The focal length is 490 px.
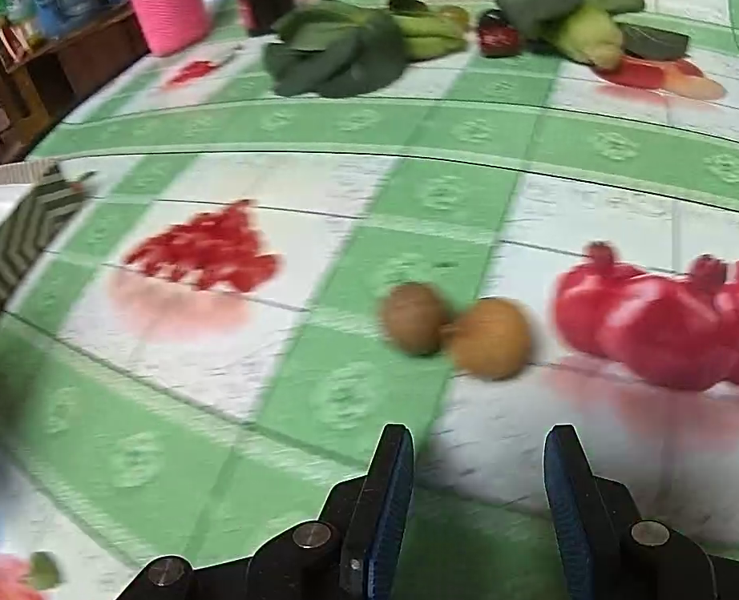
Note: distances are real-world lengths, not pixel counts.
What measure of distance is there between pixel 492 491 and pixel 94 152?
0.390 metres

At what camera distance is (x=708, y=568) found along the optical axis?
0.056 metres

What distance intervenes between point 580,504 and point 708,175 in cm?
18.0

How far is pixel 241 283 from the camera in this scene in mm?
199

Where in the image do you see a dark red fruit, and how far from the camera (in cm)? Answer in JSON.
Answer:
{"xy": [497, 38], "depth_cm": 28.6}

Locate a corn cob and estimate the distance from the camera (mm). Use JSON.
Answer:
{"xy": [591, 36], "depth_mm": 245}

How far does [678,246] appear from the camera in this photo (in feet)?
0.527

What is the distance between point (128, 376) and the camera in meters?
0.183

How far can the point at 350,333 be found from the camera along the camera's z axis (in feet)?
0.555

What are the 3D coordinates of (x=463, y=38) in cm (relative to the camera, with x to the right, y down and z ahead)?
(5.8, -18.2, 30.5)

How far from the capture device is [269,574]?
0.069 metres

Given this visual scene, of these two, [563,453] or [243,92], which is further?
[243,92]

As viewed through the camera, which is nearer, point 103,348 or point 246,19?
point 103,348

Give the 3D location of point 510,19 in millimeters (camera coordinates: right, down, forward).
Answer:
(84, -188, 281)

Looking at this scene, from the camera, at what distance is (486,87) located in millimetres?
265

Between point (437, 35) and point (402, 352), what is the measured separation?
0.238 metres

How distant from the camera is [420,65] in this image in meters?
0.305

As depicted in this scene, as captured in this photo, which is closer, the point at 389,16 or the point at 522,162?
the point at 522,162

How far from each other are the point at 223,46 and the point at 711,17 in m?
0.465
